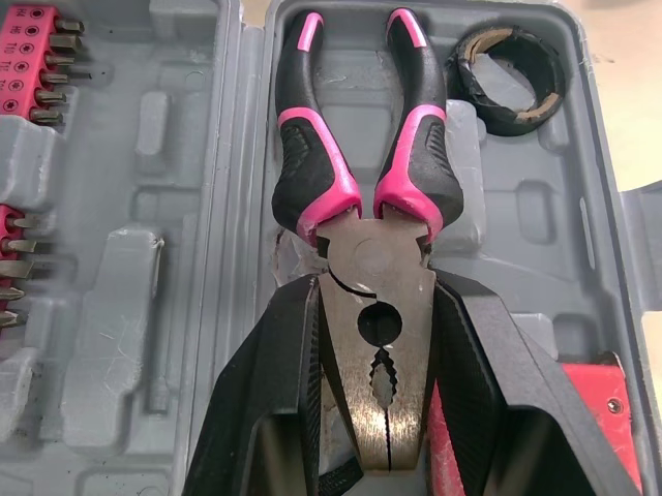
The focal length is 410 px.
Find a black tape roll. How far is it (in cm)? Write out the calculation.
Position in the image: (532, 56)
Edge pixels: (463, 38), (550, 116)
Size in the image = √((550 - 463)² + (116 - 38)²) = 117 px
Actual size ≈ 4.4 cm
Distance from the camera = focal length × actual size / size in the image = 410 × 4.4 / 117 = 15.4 cm
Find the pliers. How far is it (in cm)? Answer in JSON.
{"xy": [378, 283], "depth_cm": 8.7}
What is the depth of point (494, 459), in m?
0.06
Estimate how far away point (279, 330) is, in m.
0.07
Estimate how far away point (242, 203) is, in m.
0.13
